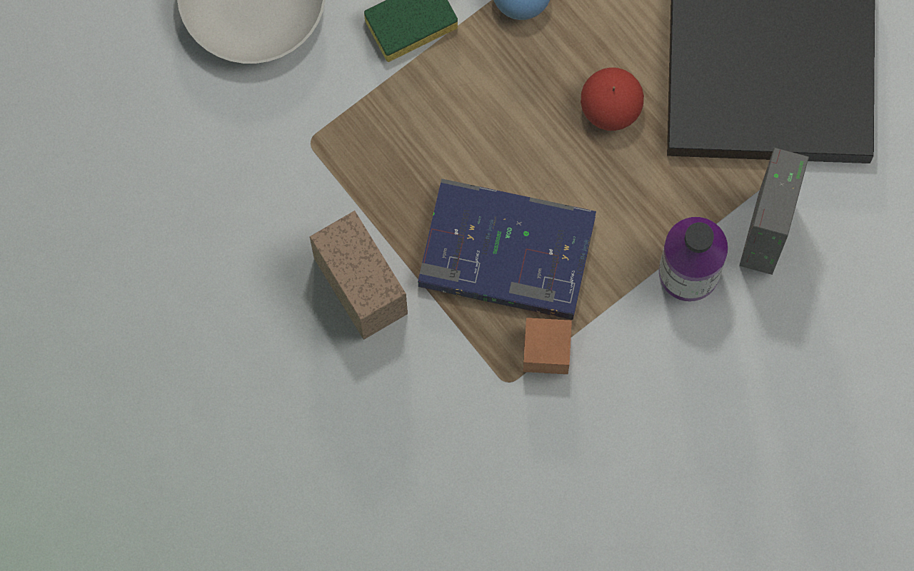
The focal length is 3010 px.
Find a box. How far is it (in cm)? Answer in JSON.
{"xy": [774, 210], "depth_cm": 315.7}
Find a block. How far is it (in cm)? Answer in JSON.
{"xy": [547, 345], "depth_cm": 324.7}
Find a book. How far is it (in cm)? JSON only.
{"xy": [507, 249], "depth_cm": 329.7}
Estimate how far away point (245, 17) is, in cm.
338.6
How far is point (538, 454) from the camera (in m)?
3.27
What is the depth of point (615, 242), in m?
3.33
